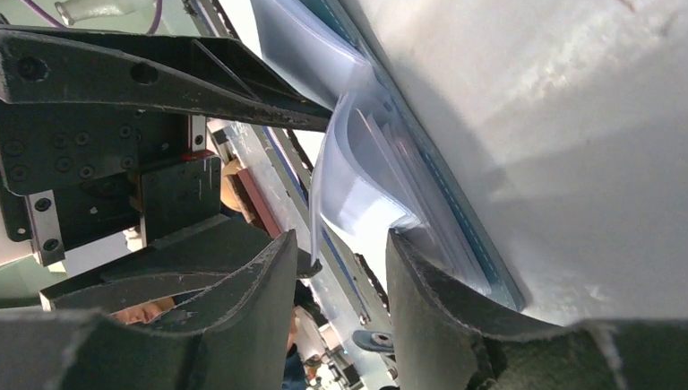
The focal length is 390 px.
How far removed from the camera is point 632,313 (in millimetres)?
83

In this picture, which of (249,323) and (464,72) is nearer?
(249,323)

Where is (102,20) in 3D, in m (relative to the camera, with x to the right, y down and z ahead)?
(-0.476, -0.344, 0.755)

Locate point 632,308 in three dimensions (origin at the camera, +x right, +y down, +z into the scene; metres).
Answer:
(0.062, 0.024, 0.082)

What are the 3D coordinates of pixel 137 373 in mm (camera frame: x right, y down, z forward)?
(-22, 19, 40)

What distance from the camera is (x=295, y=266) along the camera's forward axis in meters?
0.14

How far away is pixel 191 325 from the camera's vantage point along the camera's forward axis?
0.07 metres

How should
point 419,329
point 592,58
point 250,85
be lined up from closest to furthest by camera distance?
point 592,58 → point 419,329 → point 250,85

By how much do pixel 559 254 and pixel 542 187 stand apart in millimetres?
18

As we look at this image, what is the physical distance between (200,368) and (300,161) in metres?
0.26

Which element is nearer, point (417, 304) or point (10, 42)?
point (417, 304)

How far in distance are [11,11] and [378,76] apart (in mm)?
1067

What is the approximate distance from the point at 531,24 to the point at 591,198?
0.120ft

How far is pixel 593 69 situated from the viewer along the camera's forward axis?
65 mm

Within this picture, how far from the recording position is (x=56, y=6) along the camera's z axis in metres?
0.70

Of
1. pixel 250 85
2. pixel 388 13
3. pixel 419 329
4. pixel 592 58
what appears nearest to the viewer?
pixel 592 58

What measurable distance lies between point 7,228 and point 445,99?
0.18 m

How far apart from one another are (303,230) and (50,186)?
302 millimetres

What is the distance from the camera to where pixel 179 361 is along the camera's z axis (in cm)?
4.6

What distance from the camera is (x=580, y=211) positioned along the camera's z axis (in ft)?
0.27

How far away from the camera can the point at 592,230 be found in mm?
82

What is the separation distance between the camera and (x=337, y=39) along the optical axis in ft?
0.41

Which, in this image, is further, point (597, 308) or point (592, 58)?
point (597, 308)
